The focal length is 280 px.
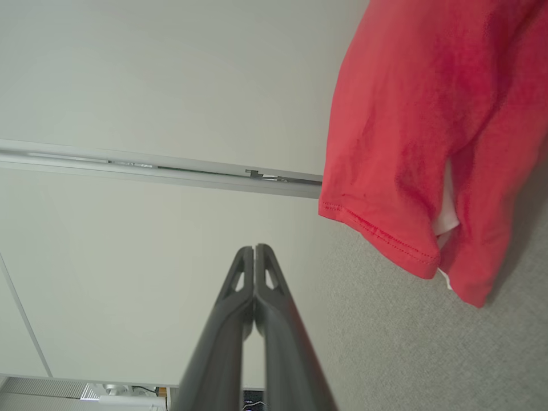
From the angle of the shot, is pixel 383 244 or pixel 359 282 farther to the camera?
pixel 359 282

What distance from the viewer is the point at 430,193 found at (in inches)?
6.81

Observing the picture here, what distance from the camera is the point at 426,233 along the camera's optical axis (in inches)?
7.05

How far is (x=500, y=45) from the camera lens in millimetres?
151

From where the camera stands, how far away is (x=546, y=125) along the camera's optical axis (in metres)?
0.144

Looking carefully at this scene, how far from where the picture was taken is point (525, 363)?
0.142m

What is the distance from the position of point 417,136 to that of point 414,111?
0.54 inches

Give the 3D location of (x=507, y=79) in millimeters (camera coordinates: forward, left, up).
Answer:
(153, -119, 64)

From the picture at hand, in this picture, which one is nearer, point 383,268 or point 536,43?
point 536,43

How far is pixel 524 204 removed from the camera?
0.509 feet

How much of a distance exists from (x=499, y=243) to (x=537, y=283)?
0.025 meters

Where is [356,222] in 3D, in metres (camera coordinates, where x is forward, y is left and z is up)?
(0.230, -0.066, -0.014)

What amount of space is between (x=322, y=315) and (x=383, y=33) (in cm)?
33.7

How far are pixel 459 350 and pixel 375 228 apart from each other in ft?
0.308

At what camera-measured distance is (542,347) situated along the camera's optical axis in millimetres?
136

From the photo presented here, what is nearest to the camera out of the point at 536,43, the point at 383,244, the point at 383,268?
the point at 536,43

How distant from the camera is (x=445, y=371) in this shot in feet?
0.614

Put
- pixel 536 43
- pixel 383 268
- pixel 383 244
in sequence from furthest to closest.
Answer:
pixel 383 268 → pixel 383 244 → pixel 536 43

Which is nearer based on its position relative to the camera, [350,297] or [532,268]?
[532,268]

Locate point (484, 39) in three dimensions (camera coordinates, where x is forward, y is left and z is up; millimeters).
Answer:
(147, -103, 81)

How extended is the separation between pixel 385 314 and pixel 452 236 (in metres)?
0.105

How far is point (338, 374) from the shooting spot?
323 millimetres
